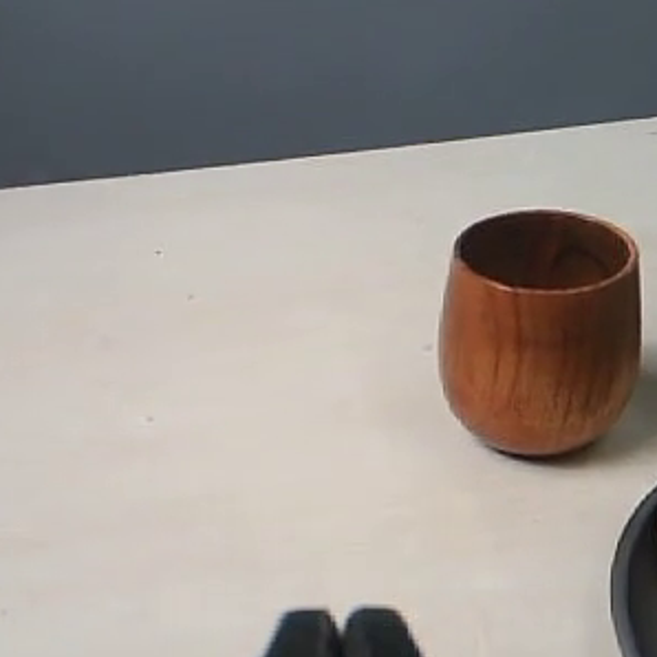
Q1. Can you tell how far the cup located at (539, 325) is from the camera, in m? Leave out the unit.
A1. 0.370

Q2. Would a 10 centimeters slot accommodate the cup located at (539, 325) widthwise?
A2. yes

